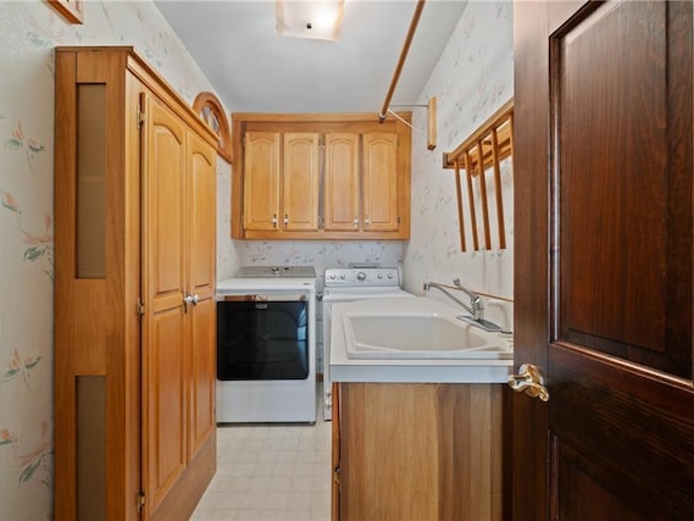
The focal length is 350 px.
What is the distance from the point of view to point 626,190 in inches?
20.3

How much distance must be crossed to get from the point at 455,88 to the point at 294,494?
2256 mm

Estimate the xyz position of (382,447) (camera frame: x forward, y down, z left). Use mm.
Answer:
(944, 500, -93)

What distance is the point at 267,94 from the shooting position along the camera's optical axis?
2.66m

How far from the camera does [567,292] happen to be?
24.8 inches

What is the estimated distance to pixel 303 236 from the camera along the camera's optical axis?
3.03m

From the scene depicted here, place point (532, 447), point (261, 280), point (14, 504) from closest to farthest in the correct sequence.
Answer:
point (532, 447)
point (14, 504)
point (261, 280)

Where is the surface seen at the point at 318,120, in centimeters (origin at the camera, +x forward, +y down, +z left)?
(302, -121, 25)

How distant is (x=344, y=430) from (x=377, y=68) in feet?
7.23

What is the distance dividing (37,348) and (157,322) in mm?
340

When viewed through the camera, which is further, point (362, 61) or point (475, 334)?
point (362, 61)

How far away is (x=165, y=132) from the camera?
1315 millimetres

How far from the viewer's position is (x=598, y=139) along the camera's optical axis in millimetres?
563

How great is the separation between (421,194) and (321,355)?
5.51 feet

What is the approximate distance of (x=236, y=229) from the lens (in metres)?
2.99

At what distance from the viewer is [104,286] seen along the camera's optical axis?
3.54 ft

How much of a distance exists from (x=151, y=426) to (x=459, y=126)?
1.92 m

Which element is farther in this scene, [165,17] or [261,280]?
[261,280]

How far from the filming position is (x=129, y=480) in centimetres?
109

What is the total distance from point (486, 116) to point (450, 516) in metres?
1.45

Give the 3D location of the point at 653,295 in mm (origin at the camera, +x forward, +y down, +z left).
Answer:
(485, 47, -408)

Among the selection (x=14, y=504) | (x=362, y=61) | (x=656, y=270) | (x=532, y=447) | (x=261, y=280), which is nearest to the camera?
(x=656, y=270)
